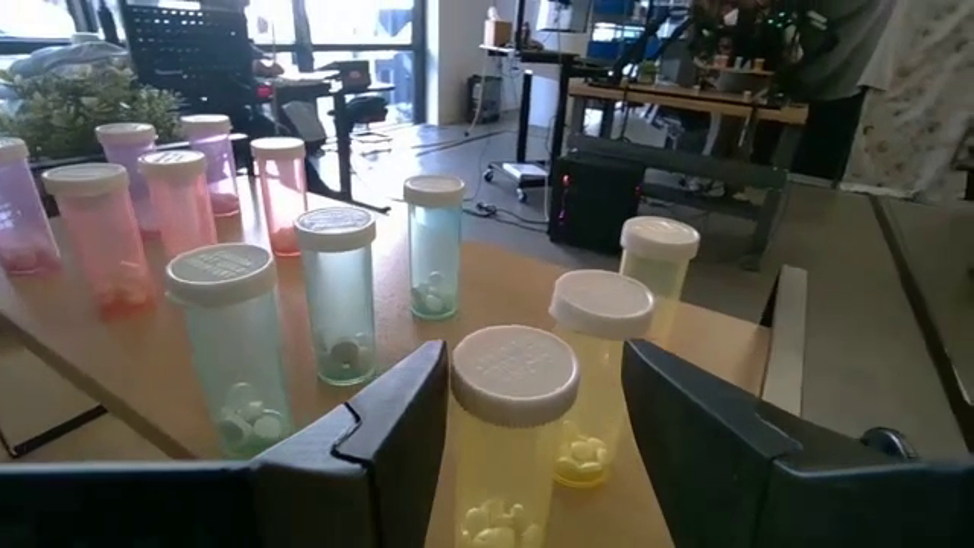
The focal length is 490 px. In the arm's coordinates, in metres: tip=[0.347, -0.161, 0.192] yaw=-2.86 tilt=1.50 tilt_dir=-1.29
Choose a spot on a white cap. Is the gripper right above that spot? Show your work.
White cap: pixel (600, 299)
Spot straight below the gripper: (528, 537)
Offset right in the image ~ 0.016 m
Offset up in the image ~ 0.023 m
Image right, in the arm's axes = (cos(yaw), sin(yaw)) = (cos(-2.86), sin(-2.86)) = (-0.961, -0.278)
Image up, in the arm's axes = (-sin(yaw), cos(yaw)) = (0.278, -0.961)
Move = offset right * image right + offset up * image up = 0.016 * (-0.961, -0.278) + 0.023 * (0.278, -0.961) = (-0.009, -0.027) m
Target = tip + move = (0.347, -0.161) + (-0.009, -0.027) = (0.338, -0.188) m
Length of the move = sqrt((-0.009)**2 + (-0.027)**2) = 0.028 m
Lined up (within 0.02 m)? 0.028 >= 0.02, so no
